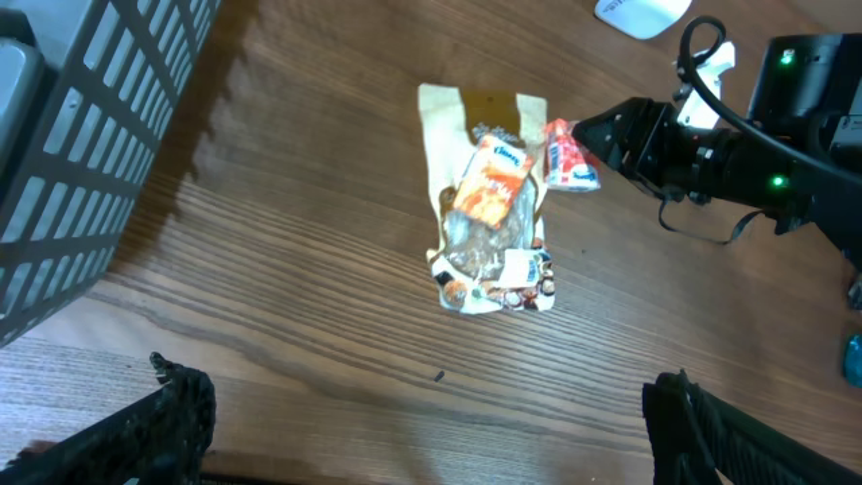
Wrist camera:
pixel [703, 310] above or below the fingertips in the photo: Above
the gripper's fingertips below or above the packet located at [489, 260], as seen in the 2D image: Below
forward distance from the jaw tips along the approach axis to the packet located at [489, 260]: 310 millimeters
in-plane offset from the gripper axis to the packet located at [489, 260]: Right 56 millimeters, then down 133 millimeters
